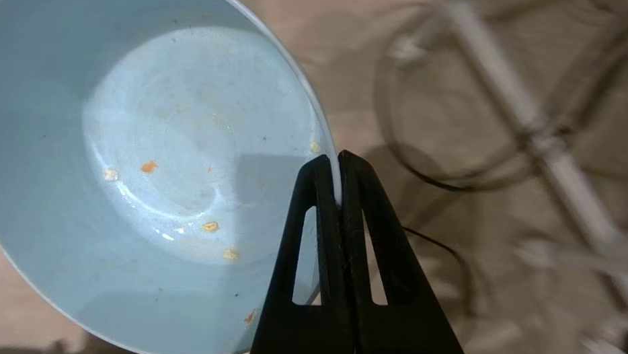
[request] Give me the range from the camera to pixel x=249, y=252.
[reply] approximately 178 mm
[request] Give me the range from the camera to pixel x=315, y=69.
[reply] approximately 661 mm
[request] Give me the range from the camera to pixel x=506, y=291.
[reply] approximately 623 mm
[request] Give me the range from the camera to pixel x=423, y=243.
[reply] approximately 632 mm
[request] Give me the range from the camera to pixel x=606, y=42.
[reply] approximately 658 mm
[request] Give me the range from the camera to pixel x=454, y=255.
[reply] approximately 627 mm
